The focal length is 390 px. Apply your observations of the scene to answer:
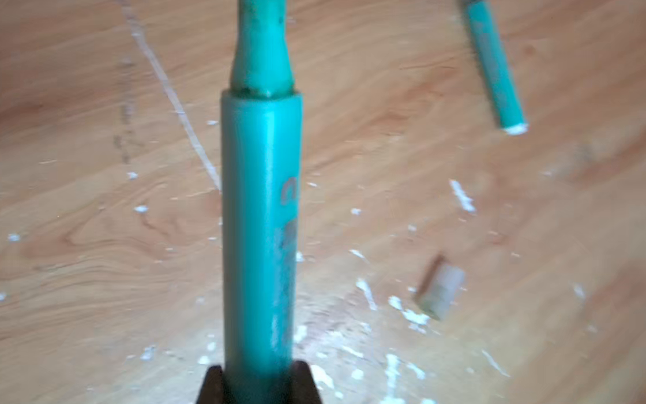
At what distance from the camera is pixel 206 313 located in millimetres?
227

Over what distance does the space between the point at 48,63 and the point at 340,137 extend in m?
0.181

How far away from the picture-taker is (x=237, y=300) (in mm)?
77

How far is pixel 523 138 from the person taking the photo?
1.133 ft

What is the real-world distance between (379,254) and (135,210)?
16.4 cm

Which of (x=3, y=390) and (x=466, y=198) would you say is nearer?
(x=3, y=390)

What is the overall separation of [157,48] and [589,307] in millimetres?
393

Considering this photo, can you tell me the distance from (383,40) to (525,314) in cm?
22.8

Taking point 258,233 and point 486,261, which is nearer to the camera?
point 258,233

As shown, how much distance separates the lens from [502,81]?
0.318 metres

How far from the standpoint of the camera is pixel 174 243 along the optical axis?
0.216m

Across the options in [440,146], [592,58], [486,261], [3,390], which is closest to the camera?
[3,390]

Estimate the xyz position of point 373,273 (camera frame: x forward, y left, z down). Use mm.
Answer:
(281, -31, 44)

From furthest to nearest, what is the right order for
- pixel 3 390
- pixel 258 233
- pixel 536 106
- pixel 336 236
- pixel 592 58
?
1. pixel 592 58
2. pixel 536 106
3. pixel 336 236
4. pixel 3 390
5. pixel 258 233

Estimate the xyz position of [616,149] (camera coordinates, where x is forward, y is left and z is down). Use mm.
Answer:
(400, -256, -47)

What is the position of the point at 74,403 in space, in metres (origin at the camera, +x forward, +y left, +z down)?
(0.194, 0.132, 0.100)

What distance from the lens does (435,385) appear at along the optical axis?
307 mm

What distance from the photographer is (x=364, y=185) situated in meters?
0.276

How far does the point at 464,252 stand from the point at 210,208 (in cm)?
19.4

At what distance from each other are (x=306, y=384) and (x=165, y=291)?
0.510 ft

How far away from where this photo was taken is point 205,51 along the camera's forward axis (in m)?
0.220

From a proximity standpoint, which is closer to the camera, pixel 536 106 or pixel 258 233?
pixel 258 233

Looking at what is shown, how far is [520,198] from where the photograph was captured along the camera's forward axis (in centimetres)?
34.4
